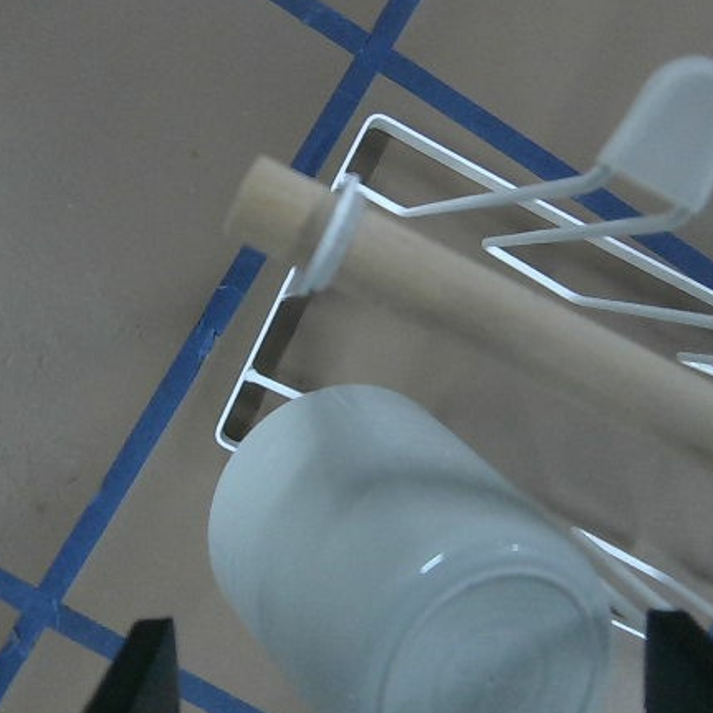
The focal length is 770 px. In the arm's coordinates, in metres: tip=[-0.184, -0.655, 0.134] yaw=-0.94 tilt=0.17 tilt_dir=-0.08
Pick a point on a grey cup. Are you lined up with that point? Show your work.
Grey cup: at (412, 586)
Where the gripper would land: (405, 631)
Gap right in the image ≈ -0.003 m
Gap up in the image ≈ 0.017 m
Image right, in the arm's axes = (cos(yaw), sin(yaw)) = (cos(-0.94), sin(-0.94)) = (0.590, -0.808)
Image up, in the arm's axes = (-sin(yaw), cos(yaw)) = (0.808, 0.590)
Move = gap right · image right + gap up · image up = -0.003 · (0.590, -0.808) + 0.017 · (0.808, 0.590) = (0.012, 0.012) m
Goal = tip + move = (-0.184, -0.655) + (0.012, 0.012) = (-0.172, -0.643) m
Length of the move = √(0.012² + 0.012²) = 0.017 m
Lined up (within 0.02 m)? 0.017 < 0.02, so yes
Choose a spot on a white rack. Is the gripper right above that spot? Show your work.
White rack: at (675, 121)
Where the gripper would land: (405, 631)
Gap right in the image ≈ 0.043 m
Gap up in the image ≈ 0.096 m
Image right, in the arm's axes = (cos(yaw), sin(yaw)) = (cos(-0.94), sin(-0.94)) = (0.590, -0.808)
Image up, in the arm's axes = (-sin(yaw), cos(yaw)) = (0.808, 0.590)
Move = gap right · image right + gap up · image up = 0.043 · (0.590, -0.808) + 0.096 · (0.808, 0.590) = (0.103, 0.022) m
Goal = tip + move = (-0.184, -0.655) + (0.103, 0.022) = (-0.081, -0.633) m
Length of the move = √(0.103² + 0.022²) = 0.105 m
Lined up (within 0.02 m)? 0.105 ≥ 0.02, so no
